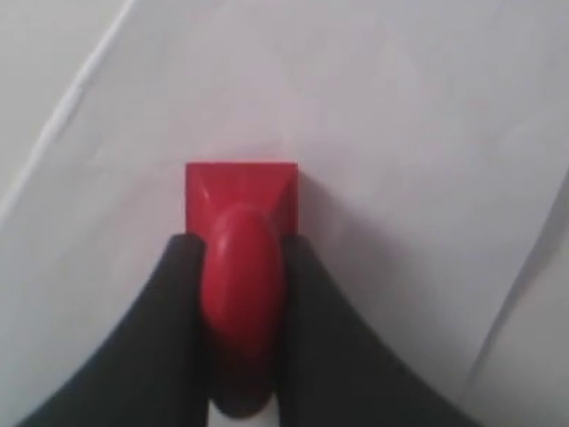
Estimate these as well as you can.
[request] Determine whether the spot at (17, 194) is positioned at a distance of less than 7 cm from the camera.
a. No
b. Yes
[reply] a.
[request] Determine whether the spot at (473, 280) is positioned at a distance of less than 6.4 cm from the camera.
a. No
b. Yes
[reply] a.
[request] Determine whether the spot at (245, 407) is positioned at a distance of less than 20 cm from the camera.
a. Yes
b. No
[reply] a.
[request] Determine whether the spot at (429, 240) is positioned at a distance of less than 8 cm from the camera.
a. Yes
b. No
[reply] b.
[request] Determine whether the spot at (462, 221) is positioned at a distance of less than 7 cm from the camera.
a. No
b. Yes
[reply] a.
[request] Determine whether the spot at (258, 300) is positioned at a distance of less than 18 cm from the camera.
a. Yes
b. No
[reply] a.
